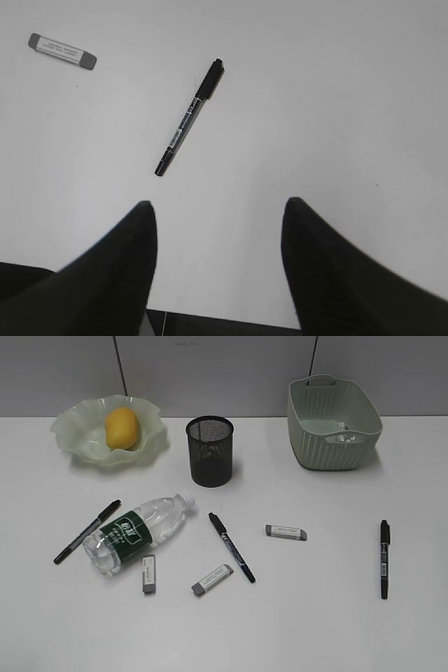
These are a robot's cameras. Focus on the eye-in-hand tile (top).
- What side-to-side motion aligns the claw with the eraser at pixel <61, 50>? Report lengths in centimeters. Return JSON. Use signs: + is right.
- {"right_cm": -15.7}
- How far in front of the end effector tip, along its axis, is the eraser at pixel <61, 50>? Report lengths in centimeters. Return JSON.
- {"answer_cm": 26.8}
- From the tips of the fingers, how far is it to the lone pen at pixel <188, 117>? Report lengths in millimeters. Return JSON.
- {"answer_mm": 248}
